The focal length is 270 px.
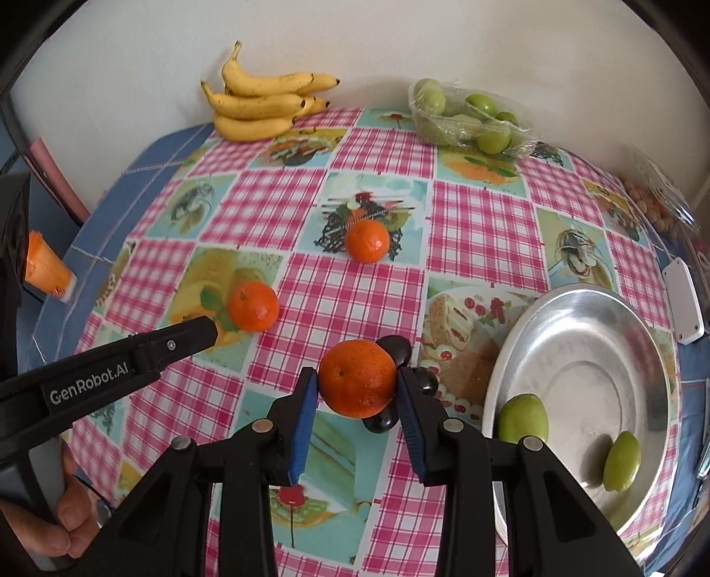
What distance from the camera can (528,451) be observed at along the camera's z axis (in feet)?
0.196

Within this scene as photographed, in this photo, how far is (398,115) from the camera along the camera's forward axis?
359mm

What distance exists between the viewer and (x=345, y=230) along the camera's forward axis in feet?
0.830

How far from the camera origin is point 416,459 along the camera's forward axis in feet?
0.244

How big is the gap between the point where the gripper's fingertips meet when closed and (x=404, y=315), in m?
0.093

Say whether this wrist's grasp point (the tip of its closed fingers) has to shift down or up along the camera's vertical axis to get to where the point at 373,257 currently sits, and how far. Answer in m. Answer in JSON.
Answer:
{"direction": "up", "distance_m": 0.075}

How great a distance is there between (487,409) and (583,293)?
0.445 ft

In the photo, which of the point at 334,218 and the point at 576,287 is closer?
the point at 576,287

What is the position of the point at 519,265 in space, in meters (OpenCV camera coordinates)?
(0.157, -0.038, 0.221)

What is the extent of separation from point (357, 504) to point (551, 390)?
0.171m

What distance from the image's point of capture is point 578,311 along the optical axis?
7.02 inches

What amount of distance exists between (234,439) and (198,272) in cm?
23.3

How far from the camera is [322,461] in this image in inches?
6.55

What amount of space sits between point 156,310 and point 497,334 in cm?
32.7

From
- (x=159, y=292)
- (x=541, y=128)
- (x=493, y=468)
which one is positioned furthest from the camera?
(x=541, y=128)

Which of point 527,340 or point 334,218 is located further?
point 334,218

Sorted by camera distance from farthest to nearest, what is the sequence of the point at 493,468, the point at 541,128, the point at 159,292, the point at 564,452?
the point at 541,128
the point at 159,292
the point at 564,452
the point at 493,468

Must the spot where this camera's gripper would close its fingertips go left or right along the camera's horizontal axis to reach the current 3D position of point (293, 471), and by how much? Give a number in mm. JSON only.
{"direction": "left", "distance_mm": 18}

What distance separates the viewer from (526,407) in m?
0.140

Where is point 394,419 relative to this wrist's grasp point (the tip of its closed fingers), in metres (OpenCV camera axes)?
(0.025, 0.036, 0.032)

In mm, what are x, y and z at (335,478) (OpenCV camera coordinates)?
(-13, 119, 160)

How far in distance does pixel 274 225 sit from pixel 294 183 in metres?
0.066

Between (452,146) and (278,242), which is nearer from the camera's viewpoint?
(278,242)

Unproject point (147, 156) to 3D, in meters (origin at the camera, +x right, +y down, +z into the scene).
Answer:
(-0.489, -0.351, 0.432)

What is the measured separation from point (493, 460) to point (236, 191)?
1.171ft

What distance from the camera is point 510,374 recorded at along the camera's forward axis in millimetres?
172

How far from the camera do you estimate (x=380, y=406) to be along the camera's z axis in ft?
0.371
